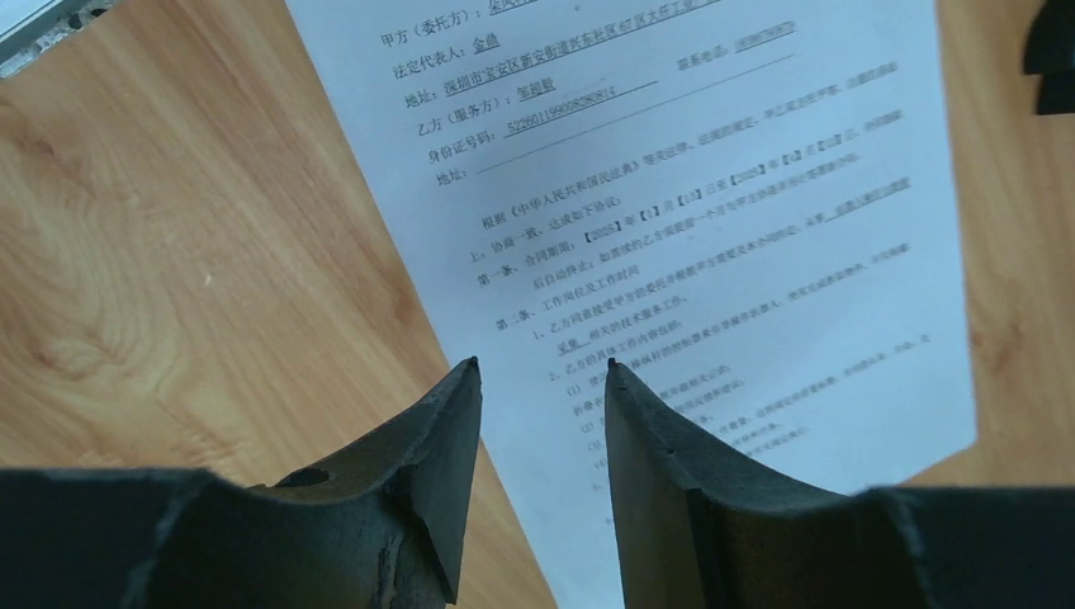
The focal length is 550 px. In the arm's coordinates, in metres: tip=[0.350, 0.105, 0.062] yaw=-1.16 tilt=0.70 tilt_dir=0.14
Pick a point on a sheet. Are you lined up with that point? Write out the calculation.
Sheet: pixel (658, 168)
Spot straight below the gripper: (511, 328)
Offset right in the picture: about 0.052 m
Offset up in the picture: about 0.056 m
Picture right, in the arm's axes = (cos(yaw), sin(yaw)) = (cos(-1.16), sin(-1.16)) = (0.399, -0.917)
Picture up, in the arm's axes = (-sin(yaw), cos(yaw)) = (0.917, 0.399)
Move = offset right * picture right + offset up * picture up = 0.052 * (0.399, -0.917) + 0.056 * (0.917, 0.399) = (0.072, -0.025) m
New position = tip + move = (0.350, 0.105) + (0.072, -0.025) = (0.422, 0.080) m
Distance to move = sqrt(0.072^2 + (-0.025)^2) = 0.076 m
Lined up (within 0.02 m)? 0.076 >= 0.02, so no
